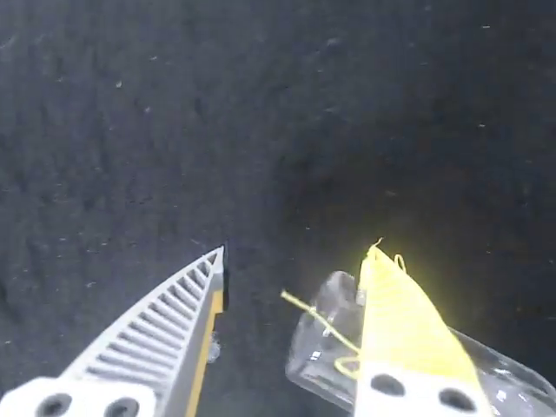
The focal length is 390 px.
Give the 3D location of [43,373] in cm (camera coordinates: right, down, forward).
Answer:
(-9.7, 7.3, 17.0)

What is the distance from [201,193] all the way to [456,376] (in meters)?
0.11

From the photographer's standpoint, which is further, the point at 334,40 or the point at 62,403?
the point at 334,40

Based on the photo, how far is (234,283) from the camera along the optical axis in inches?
6.36

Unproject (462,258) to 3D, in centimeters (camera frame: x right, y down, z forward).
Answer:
(7.6, 2.1, 15.5)

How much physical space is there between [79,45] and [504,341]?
207 millimetres

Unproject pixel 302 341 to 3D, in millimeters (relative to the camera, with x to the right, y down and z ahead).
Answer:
(14, 55, 158)

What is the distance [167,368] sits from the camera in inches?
3.21

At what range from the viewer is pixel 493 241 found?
153 mm

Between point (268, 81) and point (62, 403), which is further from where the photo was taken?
point (268, 81)

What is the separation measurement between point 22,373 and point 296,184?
14.4 centimetres

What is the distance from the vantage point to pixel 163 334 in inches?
3.59

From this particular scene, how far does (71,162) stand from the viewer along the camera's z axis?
16.3cm

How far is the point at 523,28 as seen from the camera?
0.15m

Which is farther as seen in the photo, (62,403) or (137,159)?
(137,159)

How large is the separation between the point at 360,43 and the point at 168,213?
3.98 inches

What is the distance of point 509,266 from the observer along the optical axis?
0.15 m

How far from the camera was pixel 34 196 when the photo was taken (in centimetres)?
16.5

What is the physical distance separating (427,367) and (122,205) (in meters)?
0.13

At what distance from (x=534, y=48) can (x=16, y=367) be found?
24.7 cm

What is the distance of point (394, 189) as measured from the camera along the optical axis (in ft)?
0.51
